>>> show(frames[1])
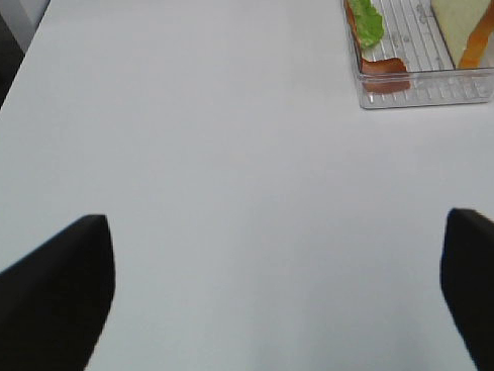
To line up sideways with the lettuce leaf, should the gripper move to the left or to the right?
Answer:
right
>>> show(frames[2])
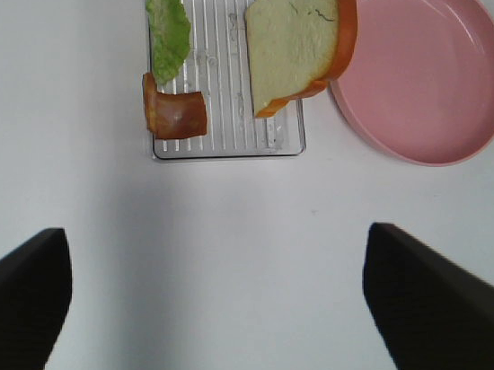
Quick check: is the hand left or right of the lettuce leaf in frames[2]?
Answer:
right
